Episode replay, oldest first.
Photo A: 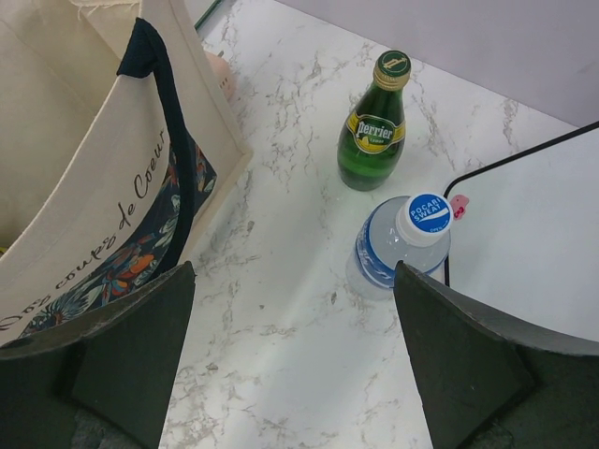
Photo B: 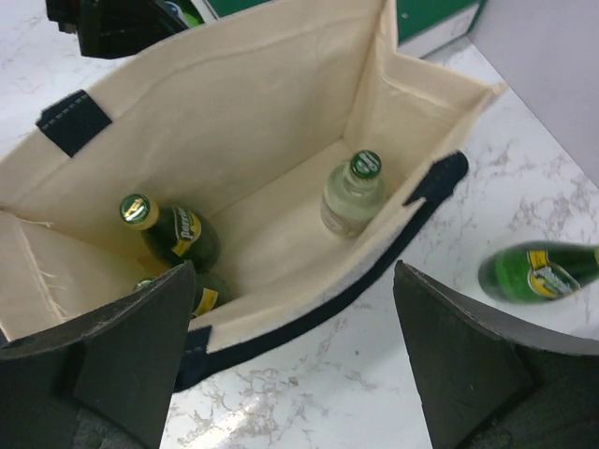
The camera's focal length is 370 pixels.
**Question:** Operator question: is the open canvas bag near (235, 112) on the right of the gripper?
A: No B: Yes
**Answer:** A

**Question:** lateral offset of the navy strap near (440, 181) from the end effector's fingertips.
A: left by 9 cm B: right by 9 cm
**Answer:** B

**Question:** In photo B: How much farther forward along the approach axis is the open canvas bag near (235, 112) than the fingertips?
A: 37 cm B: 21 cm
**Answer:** B

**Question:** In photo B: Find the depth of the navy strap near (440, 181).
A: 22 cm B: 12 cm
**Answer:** A

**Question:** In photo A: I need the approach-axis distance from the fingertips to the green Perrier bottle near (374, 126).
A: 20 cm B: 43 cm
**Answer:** A

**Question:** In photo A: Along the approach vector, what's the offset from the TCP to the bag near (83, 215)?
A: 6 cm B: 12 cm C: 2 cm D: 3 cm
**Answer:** A

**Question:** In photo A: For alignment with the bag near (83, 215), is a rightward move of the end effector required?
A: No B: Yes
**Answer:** A

